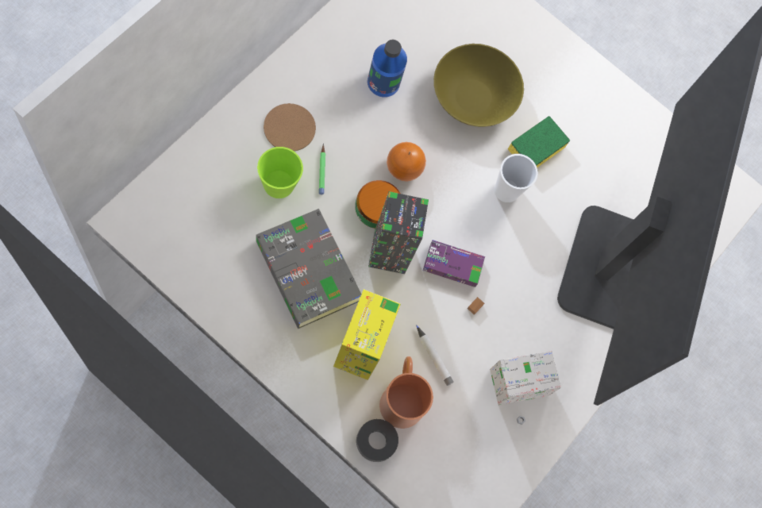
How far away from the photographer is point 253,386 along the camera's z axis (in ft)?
8.441

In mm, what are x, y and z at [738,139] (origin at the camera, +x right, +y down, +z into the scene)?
(506, -162, 1457)

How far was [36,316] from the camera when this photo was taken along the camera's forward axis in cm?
256.0

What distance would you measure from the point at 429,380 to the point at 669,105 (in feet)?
5.064

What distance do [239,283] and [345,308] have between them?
193 millimetres

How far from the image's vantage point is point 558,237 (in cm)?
192.2

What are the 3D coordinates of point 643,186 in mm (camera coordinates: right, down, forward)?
(504, -130, 1979)

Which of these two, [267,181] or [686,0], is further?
[686,0]

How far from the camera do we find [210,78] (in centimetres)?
191.7

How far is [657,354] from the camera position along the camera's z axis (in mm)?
1447

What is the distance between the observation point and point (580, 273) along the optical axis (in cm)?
189.4

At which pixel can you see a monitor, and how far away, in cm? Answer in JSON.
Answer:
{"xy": [665, 228], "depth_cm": 164.5}

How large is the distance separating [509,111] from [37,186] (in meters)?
1.342

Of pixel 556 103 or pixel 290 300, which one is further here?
pixel 556 103

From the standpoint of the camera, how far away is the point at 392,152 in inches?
73.80

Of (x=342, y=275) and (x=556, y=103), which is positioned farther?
(x=556, y=103)

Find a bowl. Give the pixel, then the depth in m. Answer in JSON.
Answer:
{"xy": [479, 85], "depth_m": 1.999}

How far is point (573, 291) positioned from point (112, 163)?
861 mm

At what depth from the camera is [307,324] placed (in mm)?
1808
